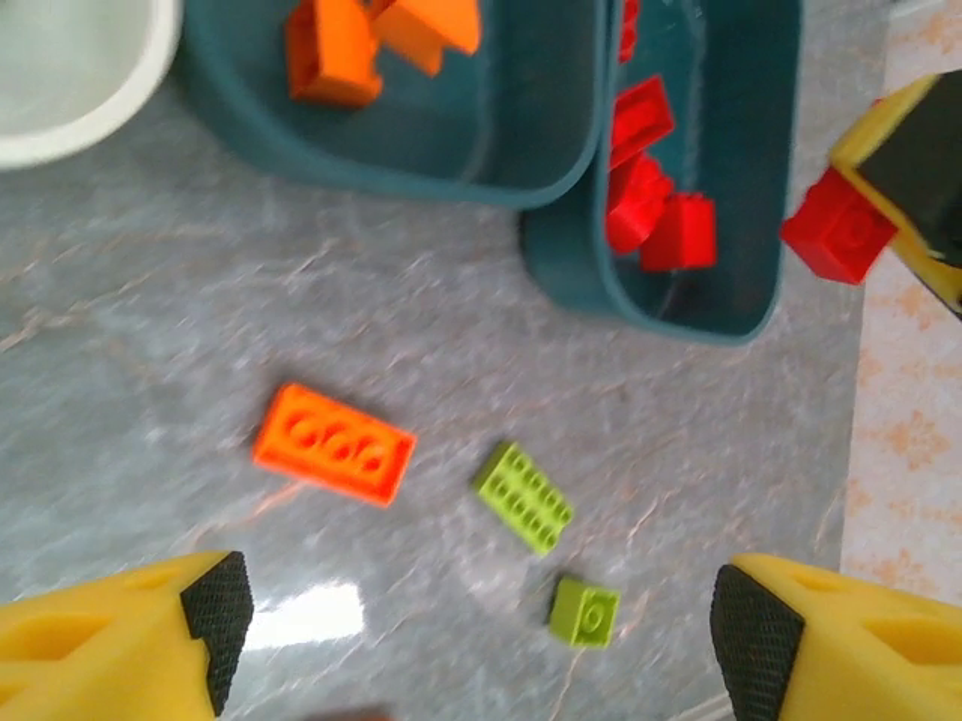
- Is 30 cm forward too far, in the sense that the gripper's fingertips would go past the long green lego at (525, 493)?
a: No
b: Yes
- b
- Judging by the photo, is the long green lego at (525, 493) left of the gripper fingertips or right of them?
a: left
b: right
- b
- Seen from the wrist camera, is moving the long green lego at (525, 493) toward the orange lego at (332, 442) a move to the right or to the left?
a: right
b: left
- b
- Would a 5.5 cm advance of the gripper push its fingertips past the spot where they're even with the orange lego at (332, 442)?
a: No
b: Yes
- a
